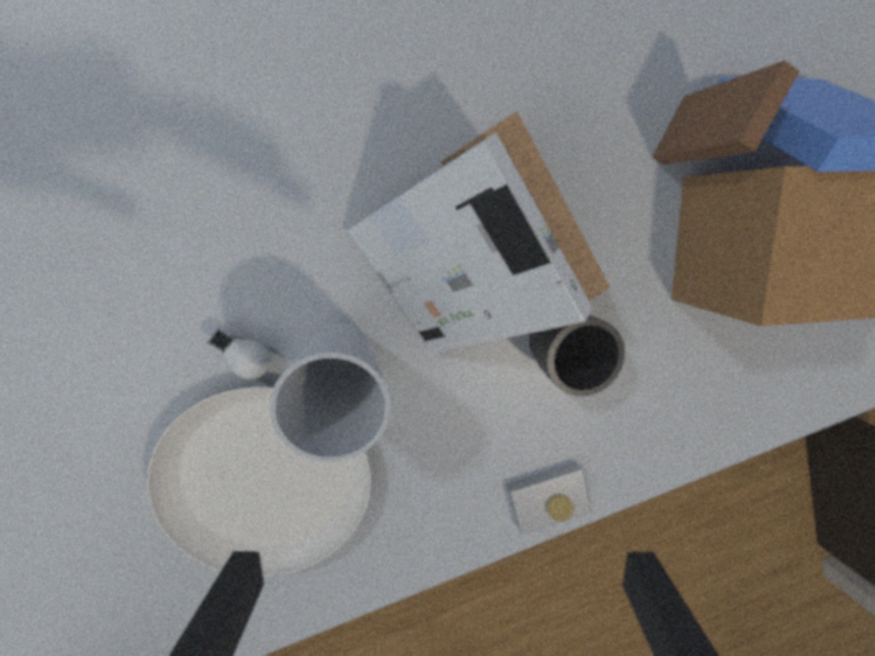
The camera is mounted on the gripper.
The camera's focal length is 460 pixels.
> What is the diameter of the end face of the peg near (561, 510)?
2 centimeters
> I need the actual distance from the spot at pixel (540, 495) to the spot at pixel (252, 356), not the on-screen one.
27 centimeters
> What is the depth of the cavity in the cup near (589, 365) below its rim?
5 centimeters
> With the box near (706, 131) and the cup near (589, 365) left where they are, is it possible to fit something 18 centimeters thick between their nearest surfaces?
no
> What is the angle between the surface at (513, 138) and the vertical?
90°
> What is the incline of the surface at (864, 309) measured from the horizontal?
0°
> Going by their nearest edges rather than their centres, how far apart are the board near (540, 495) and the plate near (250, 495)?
12 centimeters
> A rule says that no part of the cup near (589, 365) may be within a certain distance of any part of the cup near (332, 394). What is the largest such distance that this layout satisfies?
12 centimeters
